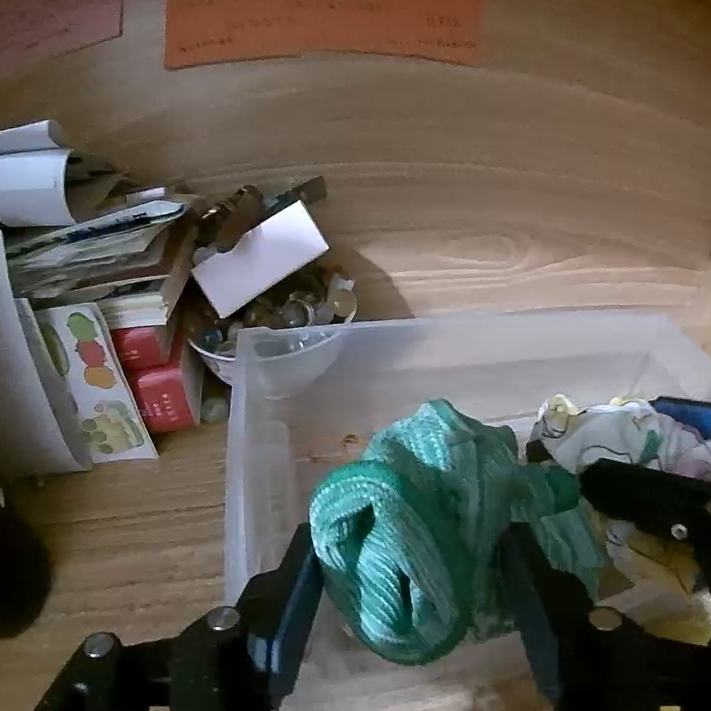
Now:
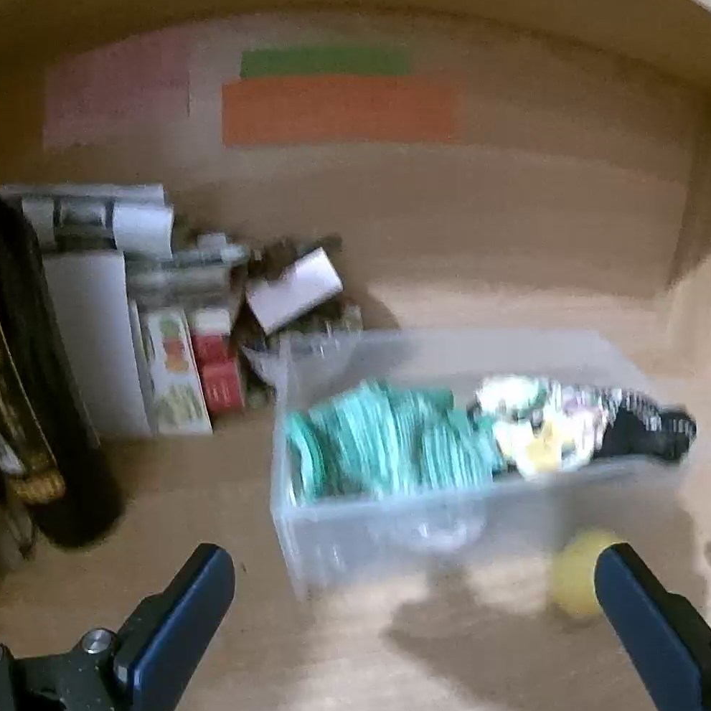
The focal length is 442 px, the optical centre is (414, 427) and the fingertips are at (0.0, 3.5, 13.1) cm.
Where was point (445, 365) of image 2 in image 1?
[463, 353]
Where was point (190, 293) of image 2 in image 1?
[107, 276]
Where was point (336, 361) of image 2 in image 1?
[321, 356]
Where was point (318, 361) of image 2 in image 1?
[295, 359]
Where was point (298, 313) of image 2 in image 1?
[266, 287]
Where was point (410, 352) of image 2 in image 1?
[418, 339]
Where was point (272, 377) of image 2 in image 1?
[232, 380]
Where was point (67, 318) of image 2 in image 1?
out of view
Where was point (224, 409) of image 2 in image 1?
[171, 427]
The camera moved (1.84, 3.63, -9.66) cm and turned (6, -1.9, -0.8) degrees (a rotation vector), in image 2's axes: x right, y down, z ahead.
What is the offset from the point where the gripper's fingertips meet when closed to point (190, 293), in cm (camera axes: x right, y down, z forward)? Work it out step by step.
Match in image 1: (107, 276)
Lens distortion: too large to triangulate
Depth: about 25.8 cm
Right of the camera: about -14.9 cm
Down from the camera: about -8.9 cm
From the fingertips = (right, down, depth) - fingertips = (-14.9, -8.9, 25.8) - (0.0, 3.5, 13.1) = (-14.9, -12.4, 12.7) cm
Between the fingers? no
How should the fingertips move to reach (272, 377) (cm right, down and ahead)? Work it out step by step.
Match in image 1: (232, 380)
Lens distortion: small
Without the rotation = (232, 380) rotated by (-6, 1.9, 0.8) degrees = (250, 424)
Disparity in y = 424 - 377 = 47 px
Pixels from centre = 424 - 427 = -3 px
Depth = (focal length * move down - pixels from centre * move ahead) / disparity = (442 * 3.63 - (-3) * (-9.66)) / 47 = (1604.46 - 28.98) / 47 = 1575.48 / 47 = 33.5 cm
Right of the camera: about -11.1 cm
Down from the camera: about -3.9 cm
From the fingertips = (right, down, depth) - fingertips = (-11.1, -3.9, 33.5) - (0.0, 3.5, 13.1) = (-11.1, -7.4, 20.4) cm
Between the fingers? no
